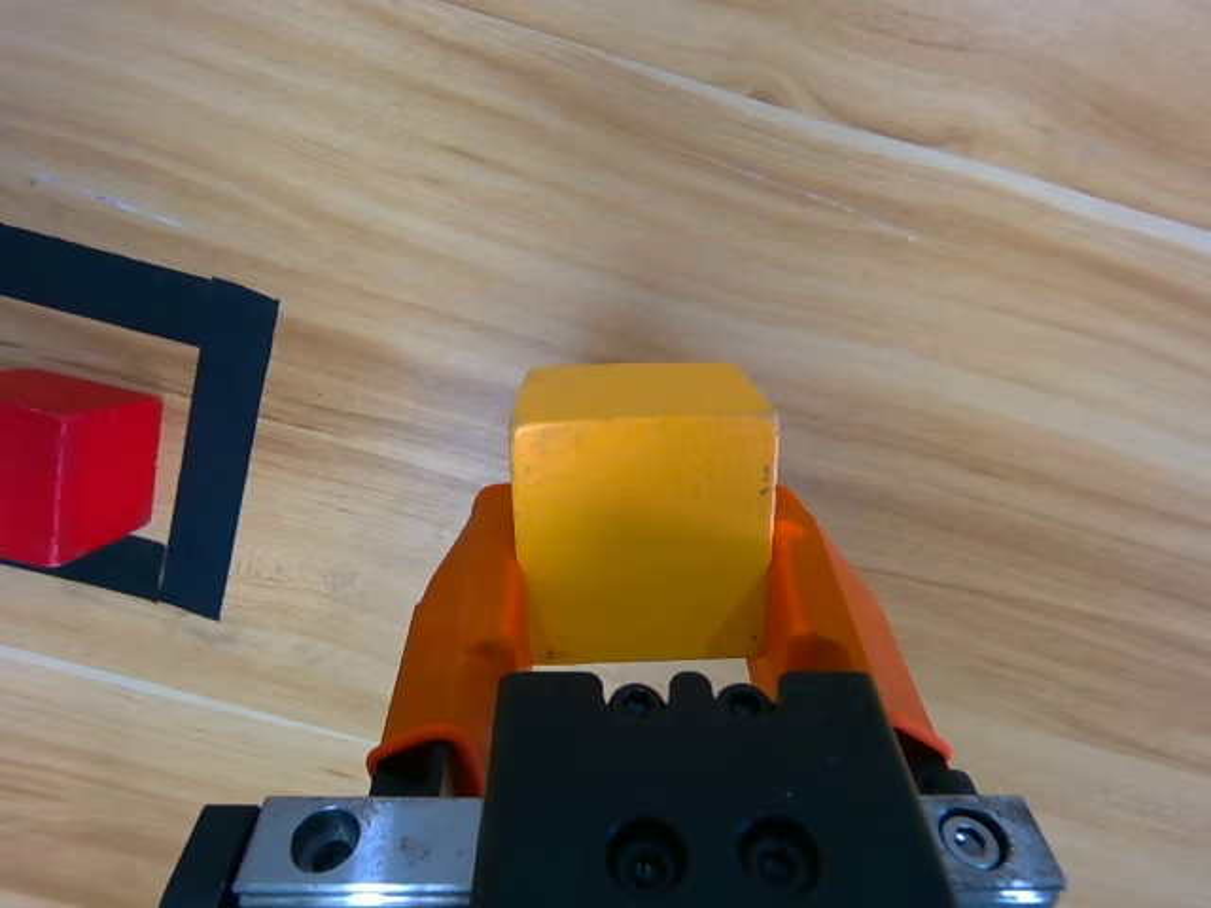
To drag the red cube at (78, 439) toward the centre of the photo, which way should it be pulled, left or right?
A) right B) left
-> A
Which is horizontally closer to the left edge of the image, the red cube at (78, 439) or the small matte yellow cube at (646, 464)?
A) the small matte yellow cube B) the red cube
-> B
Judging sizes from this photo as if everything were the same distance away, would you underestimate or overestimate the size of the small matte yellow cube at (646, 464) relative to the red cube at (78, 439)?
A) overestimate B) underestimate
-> A
